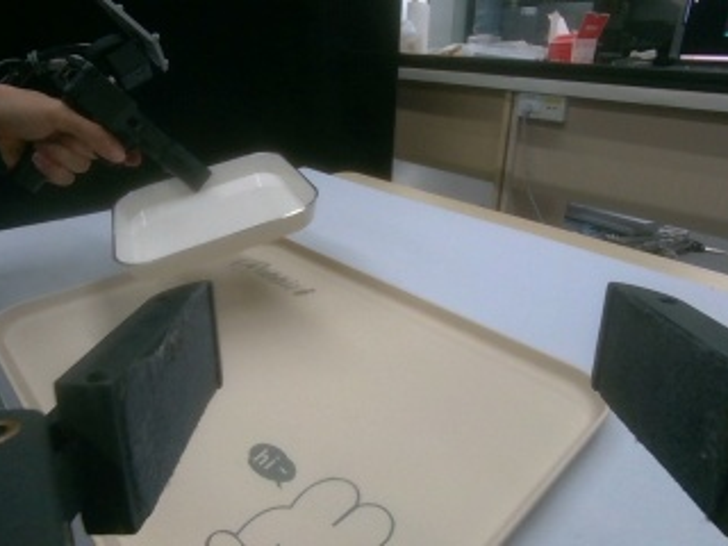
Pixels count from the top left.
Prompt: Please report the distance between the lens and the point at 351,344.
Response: roughly 14.3 inches

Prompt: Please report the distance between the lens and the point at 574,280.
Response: roughly 18.2 inches

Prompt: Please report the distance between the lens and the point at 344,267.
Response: roughly 18.3 inches

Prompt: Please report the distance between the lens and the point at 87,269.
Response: roughly 19.2 inches

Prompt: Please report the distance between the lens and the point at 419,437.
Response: roughly 11.0 inches

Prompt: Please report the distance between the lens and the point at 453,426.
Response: roughly 11.2 inches

